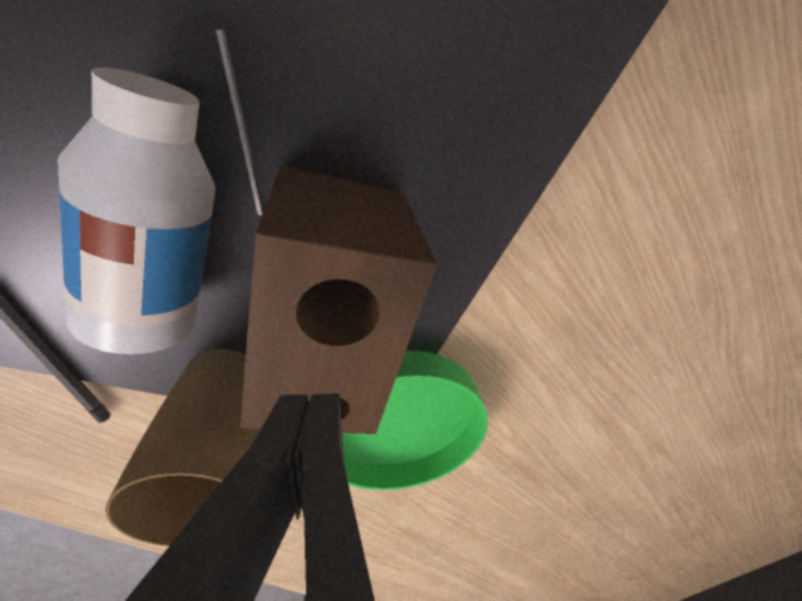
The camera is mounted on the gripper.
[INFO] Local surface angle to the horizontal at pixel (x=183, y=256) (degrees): 54
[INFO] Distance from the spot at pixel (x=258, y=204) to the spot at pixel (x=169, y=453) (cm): 11
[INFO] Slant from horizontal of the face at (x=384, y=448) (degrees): 0
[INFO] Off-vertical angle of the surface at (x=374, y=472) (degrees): 1
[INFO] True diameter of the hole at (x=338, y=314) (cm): 3
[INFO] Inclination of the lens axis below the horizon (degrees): 55
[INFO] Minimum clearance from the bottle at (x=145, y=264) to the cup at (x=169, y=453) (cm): 3
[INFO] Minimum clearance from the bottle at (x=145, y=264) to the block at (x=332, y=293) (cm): 2
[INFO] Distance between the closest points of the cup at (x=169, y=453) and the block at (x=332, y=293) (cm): 2
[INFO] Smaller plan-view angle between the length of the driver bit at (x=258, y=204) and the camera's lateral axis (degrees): 89
